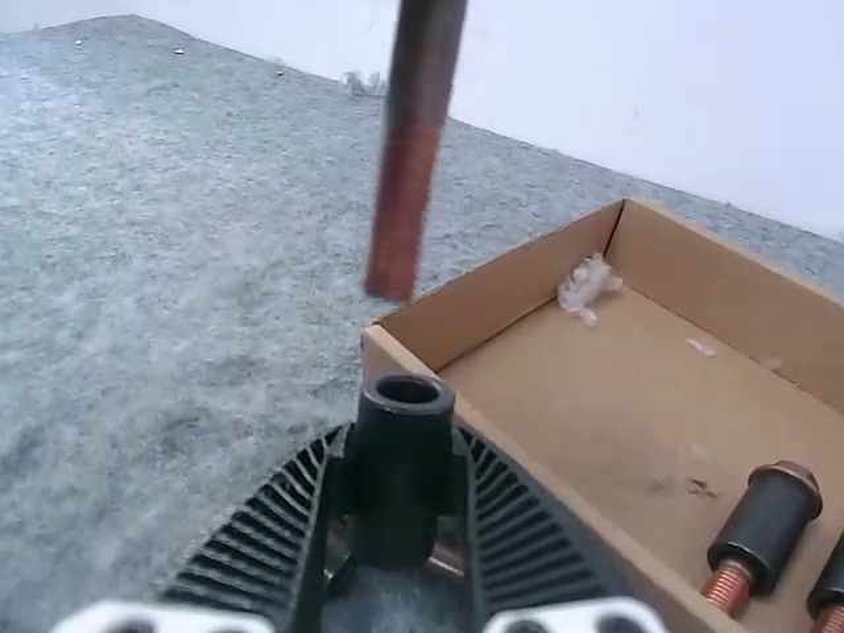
How wide is the black sleeve, so I know how far to open the claw (centimetres)? Round it. Tell me briefly.

roughly 2 centimetres

Could you tell me how far apart the black sleeve at x=398, y=450 and the box at x=620, y=383 really are (centimetres)? Round it. Answer in a sentence.

It's about 14 centimetres.

Say which is more distant from the camera: the black sleeve or the box. Answer in a sentence.

The box is deeper.

